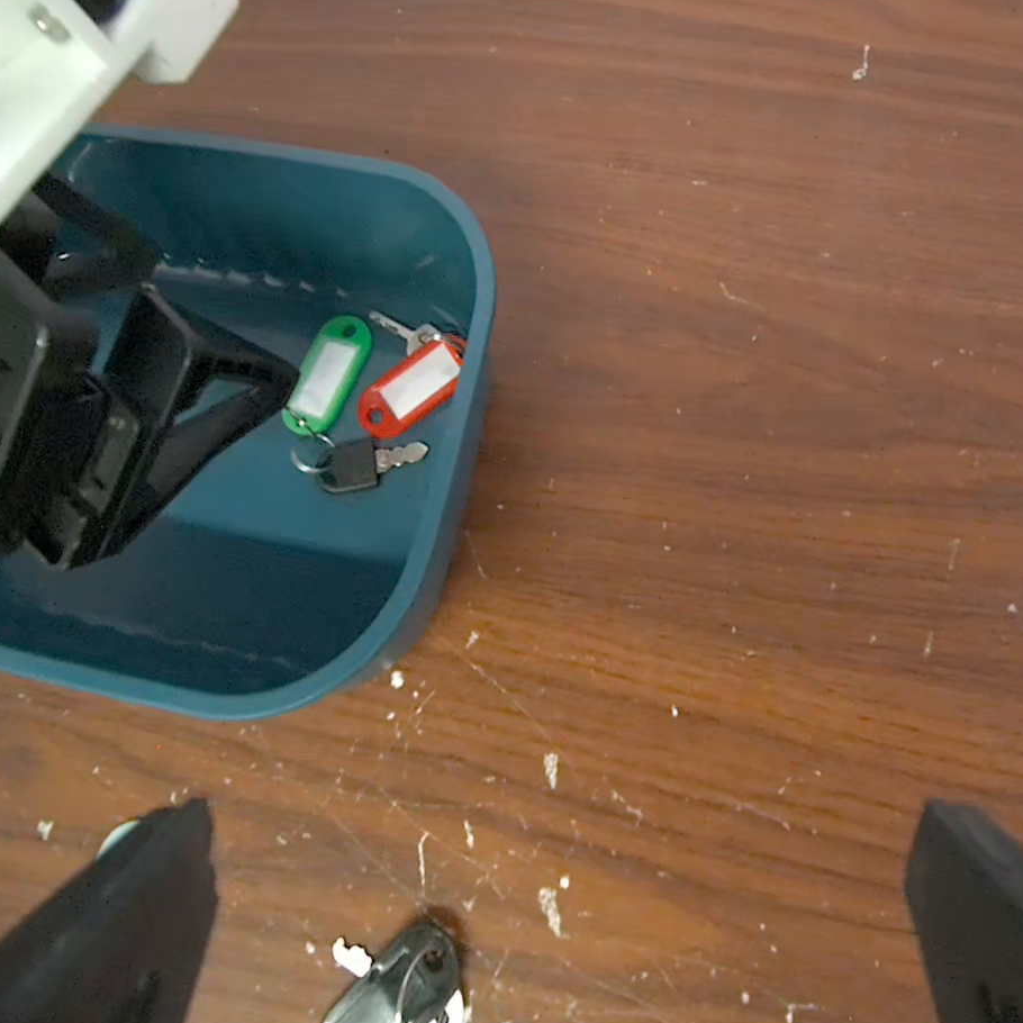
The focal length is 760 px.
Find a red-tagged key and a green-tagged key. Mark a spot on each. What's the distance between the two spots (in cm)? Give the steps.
Red-tagged key: at (418, 383), depth ≈ 28.8 cm
Green-tagged key: at (335, 355), depth ≈ 29.9 cm
Gap across the image ≈ 3.6 cm
Depth gap = 29.9 − 28.8 = 1.1 cm
Distance = √(gap across the image² + depth gap²) = √(3.6² + 1.1²) = 3.8 cm
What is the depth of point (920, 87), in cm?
35.2
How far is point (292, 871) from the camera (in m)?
0.24
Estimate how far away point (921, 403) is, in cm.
28.8
